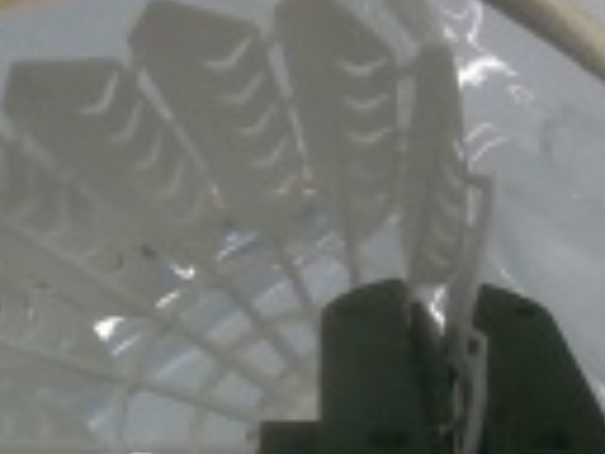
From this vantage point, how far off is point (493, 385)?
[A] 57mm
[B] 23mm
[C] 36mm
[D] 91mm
[D]

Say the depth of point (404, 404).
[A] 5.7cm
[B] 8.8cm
[B]

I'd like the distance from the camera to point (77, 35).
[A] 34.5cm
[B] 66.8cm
[A]

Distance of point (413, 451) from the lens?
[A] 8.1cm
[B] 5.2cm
[A]

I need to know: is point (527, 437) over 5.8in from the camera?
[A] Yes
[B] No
[B]

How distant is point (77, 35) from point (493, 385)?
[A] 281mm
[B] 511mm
[A]

